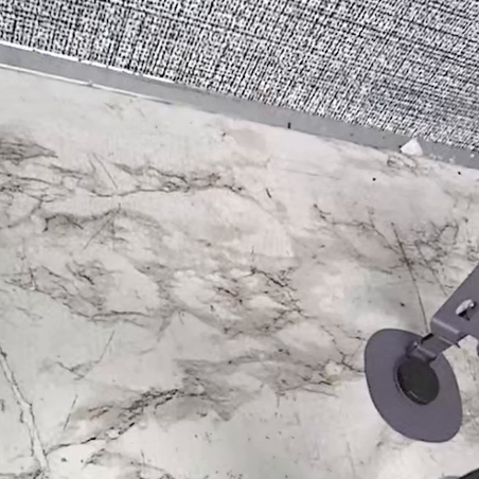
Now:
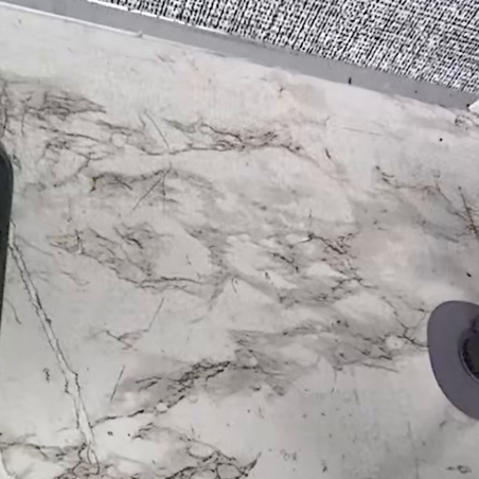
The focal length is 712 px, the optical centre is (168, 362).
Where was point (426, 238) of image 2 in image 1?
[362, 271]
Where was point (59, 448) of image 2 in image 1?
[15, 475]
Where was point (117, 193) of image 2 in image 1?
[68, 233]
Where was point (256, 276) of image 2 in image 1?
[202, 308]
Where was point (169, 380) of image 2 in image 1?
[119, 409]
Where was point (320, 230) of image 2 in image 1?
[262, 265]
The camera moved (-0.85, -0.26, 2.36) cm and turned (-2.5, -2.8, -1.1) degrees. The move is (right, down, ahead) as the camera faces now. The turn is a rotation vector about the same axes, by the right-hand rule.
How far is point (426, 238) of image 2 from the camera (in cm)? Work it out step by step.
Same point in image 1: (362, 271)
Lens distortion: small, but non-square pixels can throw off triangulation
Estimated depth ≈ 50.3 cm
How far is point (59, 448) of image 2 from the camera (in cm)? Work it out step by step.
Same point in image 1: (15, 475)
Lens distortion: small, but non-square pixels can throw off triangulation
Estimated depth ≈ 35.6 cm
